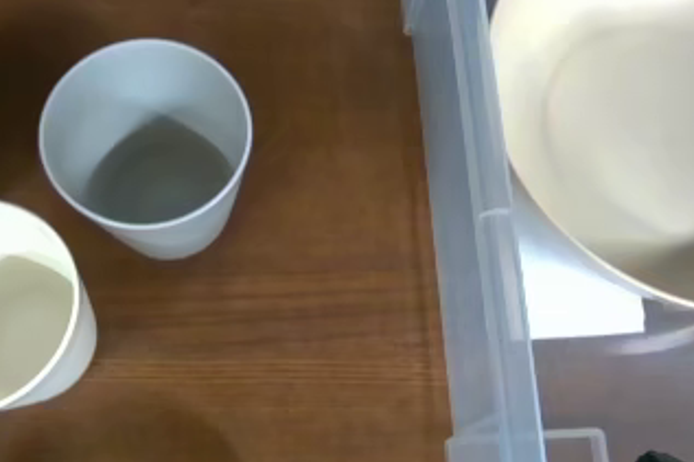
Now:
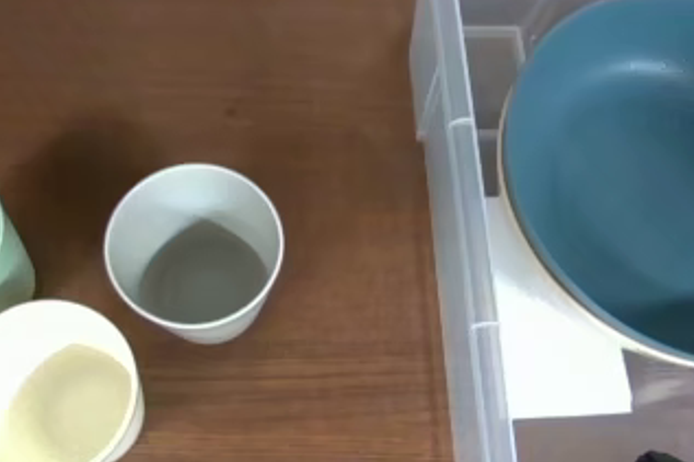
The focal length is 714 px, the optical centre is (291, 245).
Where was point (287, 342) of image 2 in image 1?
[260, 258]
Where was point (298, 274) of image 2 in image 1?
[271, 181]
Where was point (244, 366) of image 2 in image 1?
[211, 284]
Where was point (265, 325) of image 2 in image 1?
[235, 237]
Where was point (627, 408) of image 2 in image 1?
[640, 327]
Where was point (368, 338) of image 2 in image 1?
[352, 252]
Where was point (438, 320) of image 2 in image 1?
[430, 232]
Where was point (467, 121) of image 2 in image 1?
out of view
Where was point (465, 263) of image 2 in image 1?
[470, 141]
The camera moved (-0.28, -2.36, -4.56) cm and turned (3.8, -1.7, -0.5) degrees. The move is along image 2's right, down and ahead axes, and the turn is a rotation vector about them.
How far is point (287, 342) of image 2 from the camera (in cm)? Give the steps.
In image 1: (260, 258)
Lens distortion: small
Corrected for the turn = (260, 258) rotated by (-3.8, 1.7, 0.5) degrees = (281, 305)
Disparity in y = 305 - 342 = -37 px
Pixels from centre = 305 - 245 = 60 px
Depth = (focal length * move down - pixels from centre * move ahead) / disparity = (714 * (-2.36) - 60 * (-4.56)) / (-37) = (-1685.04 - (-273.6)) / (-37) = -1411.44 / (-37) = 38.1 cm
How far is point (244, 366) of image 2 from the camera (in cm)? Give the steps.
In image 1: (211, 284)
Lens distortion: small
Corrected for the turn = (211, 284) rotated by (-3.8, 1.7, 0.5) degrees = (231, 331)
Disparity in y = 331 - 366 = -35 px
Pixels from centre = 331 - 245 = 86 px
Depth = (focal length * move down - pixels from centre * move ahead) / disparity = (714 * (-2.36) - 86 * (-4.56)) / (-35) = (-1685.04 - (-392.16)) / (-35) = -1292.88 / (-35) = 36.9 cm
